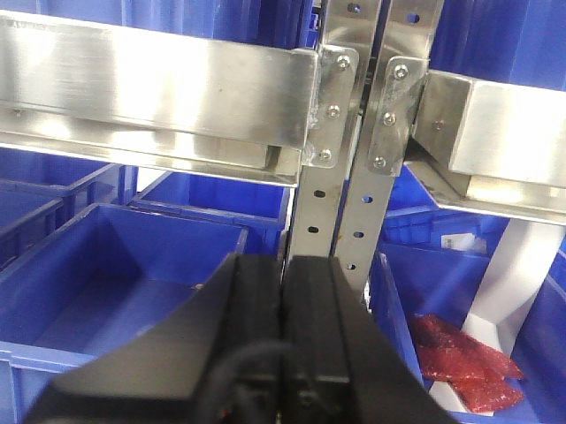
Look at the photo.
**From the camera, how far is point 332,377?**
72 mm

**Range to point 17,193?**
968 mm

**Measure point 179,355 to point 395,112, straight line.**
425 mm

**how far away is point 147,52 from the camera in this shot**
303 mm

